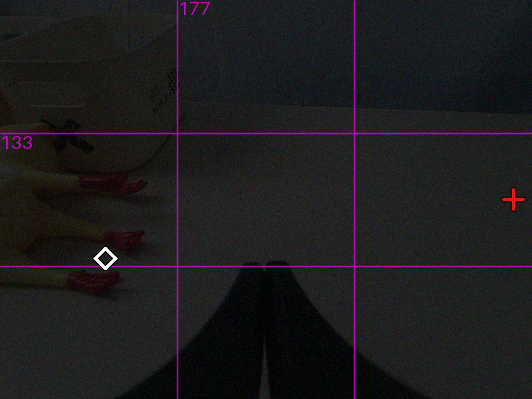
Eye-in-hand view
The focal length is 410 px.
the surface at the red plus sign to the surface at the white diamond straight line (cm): 41.5
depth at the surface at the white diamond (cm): 38.0
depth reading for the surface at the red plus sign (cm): 43.5
